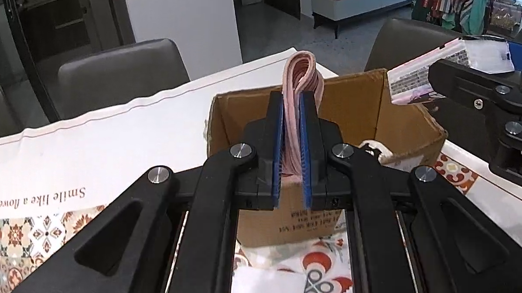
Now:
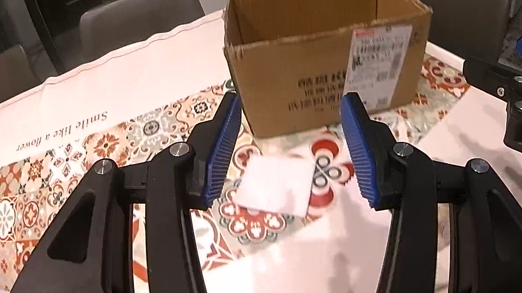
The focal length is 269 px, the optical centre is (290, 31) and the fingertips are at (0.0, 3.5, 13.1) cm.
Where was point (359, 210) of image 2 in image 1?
out of view
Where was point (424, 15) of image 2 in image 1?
[439, 140]
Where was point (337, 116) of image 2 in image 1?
[331, 230]
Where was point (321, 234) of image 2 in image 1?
out of view
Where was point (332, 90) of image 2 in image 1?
[327, 216]
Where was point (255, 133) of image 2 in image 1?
[242, 242]
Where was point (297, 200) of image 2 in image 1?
out of view
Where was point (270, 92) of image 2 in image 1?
[259, 220]
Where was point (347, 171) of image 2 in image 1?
[339, 286]
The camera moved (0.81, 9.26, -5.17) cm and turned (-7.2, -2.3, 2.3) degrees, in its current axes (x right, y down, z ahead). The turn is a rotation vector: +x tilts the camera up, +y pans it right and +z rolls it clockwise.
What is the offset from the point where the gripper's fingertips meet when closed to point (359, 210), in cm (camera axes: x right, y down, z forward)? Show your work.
Match in image 1: out of view, so can't triangulate
Depth ≈ 23.0 cm
Right of the camera ≈ 7.3 cm
Down from the camera ≈ 18.8 cm
Offset = (right, down, depth) − fingertips = (7.3, 18.8, 23.0) − (0.0, 3.5, 13.1) = (7.3, 15.3, 9.9) cm
Between the fingers? no
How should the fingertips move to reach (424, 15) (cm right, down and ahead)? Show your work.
Match in image 1: (439, 140)
Lens distortion: too large to triangulate
Depth ≈ 27.4 cm
Right of the camera ≈ 14.9 cm
Down from the camera ≈ -1.8 cm
Offset = (right, down, depth) − fingertips = (14.9, -1.8, 27.4) − (0.0, 3.5, 13.1) = (14.9, -5.3, 14.3) cm
Between the fingers? no
